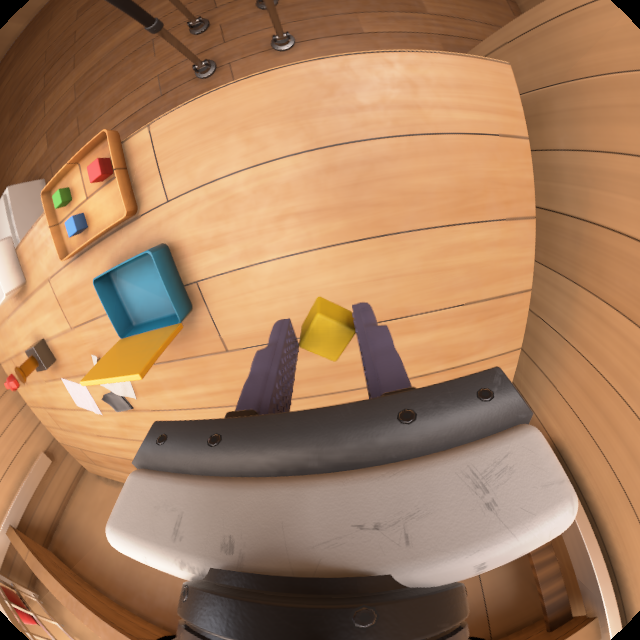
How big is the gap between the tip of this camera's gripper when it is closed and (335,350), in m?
0.016

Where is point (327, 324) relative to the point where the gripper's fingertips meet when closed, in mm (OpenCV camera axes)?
(2, -1, -7)

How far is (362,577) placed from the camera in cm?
2.5

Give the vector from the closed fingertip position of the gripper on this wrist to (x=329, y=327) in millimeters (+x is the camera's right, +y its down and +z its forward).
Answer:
(3, 1, -7)

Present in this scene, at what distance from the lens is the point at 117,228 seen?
0.290 m

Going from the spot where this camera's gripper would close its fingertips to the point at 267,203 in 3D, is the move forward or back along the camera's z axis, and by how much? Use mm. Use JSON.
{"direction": "forward", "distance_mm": 133}

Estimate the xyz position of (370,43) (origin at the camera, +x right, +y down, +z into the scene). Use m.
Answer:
(0.203, -1.110, 0.605)

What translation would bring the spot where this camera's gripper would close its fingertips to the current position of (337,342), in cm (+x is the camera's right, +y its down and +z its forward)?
(0.8, 1.0, -0.2)

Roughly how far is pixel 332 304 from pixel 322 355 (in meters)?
0.032

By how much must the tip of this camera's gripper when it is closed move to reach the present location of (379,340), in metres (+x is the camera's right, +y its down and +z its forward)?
(0.022, 0.005, -0.046)

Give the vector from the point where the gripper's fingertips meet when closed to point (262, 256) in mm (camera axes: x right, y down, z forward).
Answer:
(-75, -84, 165)

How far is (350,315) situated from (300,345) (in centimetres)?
3.6

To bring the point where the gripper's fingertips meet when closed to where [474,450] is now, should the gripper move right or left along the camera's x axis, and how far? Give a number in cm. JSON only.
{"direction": "right", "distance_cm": 2.8}

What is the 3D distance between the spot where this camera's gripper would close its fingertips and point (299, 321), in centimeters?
21.2

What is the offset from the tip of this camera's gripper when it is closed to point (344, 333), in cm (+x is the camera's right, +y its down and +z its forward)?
(1.1, 0.4, -0.5)

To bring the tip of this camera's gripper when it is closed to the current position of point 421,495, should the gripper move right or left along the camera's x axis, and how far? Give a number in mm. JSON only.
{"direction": "right", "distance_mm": 16}

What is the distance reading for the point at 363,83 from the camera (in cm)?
21.0

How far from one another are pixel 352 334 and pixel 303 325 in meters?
0.035

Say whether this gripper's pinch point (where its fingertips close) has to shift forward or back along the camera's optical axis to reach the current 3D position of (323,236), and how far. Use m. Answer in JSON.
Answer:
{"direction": "forward", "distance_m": 0.152}

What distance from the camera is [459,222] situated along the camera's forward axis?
0.289 meters
